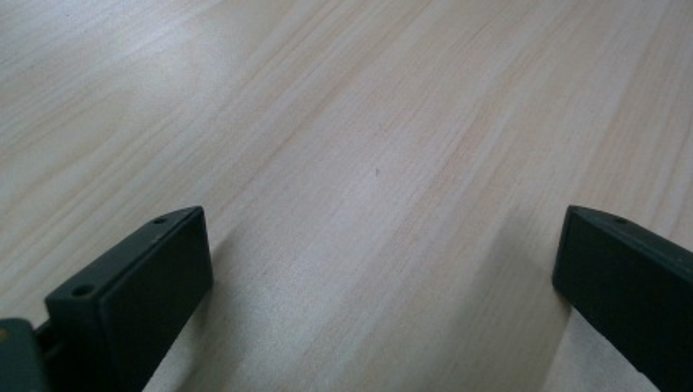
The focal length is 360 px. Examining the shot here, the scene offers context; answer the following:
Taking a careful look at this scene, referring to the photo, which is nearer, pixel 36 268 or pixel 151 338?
pixel 151 338

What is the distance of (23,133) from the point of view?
0.397ft

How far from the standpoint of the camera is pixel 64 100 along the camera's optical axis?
0.128m

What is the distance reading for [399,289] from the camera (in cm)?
9.6

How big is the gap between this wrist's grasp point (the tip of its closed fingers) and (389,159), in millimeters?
20

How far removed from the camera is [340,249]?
102 mm

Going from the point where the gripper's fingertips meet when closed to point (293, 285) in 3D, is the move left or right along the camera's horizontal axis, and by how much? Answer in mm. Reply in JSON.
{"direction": "left", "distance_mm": 24}

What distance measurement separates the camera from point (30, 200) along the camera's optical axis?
0.109 m

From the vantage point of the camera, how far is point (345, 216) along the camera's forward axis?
10.7 centimetres

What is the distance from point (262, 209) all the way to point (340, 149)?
0.032 meters

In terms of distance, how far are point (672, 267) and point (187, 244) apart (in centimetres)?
9.0

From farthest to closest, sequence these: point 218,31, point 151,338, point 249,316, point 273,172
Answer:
point 218,31 > point 273,172 > point 249,316 > point 151,338

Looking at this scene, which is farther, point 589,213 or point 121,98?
point 121,98

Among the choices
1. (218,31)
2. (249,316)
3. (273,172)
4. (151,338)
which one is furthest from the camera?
(218,31)

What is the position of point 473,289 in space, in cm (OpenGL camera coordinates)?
(3.4, -2.5, -9.6)

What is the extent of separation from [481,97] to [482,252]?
5.9cm

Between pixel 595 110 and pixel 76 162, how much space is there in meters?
0.178

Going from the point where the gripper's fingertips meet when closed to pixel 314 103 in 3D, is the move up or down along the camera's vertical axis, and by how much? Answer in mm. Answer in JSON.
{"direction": "up", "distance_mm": 40}

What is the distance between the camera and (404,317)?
0.305 feet

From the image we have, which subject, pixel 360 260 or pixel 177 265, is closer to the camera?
pixel 177 265

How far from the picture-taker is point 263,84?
13.1cm

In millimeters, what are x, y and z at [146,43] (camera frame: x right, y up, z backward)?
(-80, 61, -141)

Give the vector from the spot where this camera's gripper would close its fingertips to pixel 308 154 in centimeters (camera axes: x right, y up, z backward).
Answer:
(-2.2, 2.1, -0.3)

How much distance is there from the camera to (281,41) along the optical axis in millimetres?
141

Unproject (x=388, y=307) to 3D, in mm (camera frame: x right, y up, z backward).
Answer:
(11, -30, -94)

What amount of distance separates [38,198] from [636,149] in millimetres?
193

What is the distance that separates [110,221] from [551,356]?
128 millimetres
